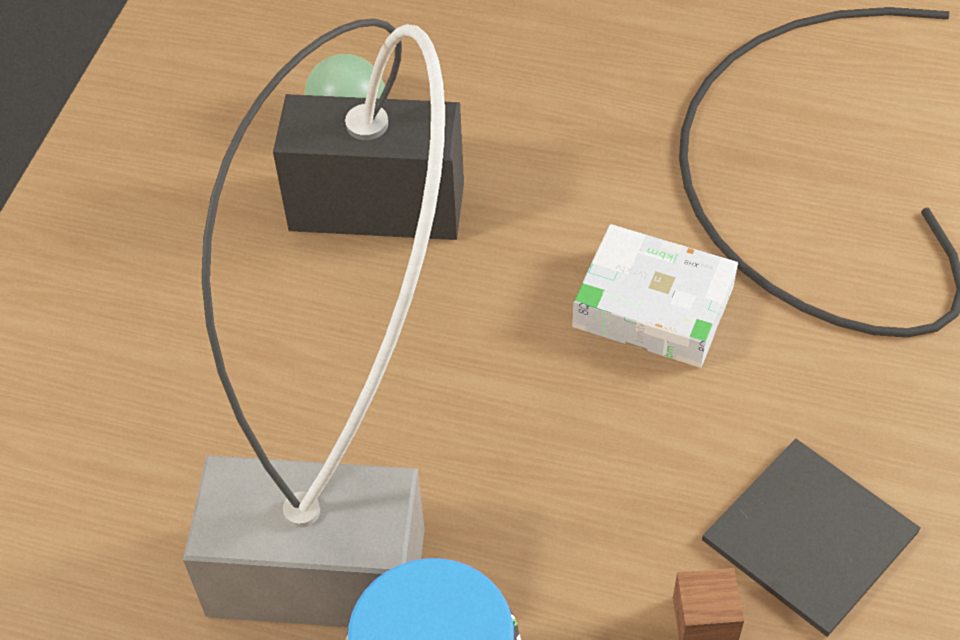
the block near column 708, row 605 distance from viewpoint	83 centimetres
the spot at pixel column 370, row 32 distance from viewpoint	114 centimetres
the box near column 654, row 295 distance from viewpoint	96 centimetres
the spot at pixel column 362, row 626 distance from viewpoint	74 centimetres
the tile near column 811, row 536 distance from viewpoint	88 centimetres
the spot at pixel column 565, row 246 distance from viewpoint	102 centimetres
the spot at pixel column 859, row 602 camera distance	86 centimetres
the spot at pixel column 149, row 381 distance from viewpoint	96 centimetres
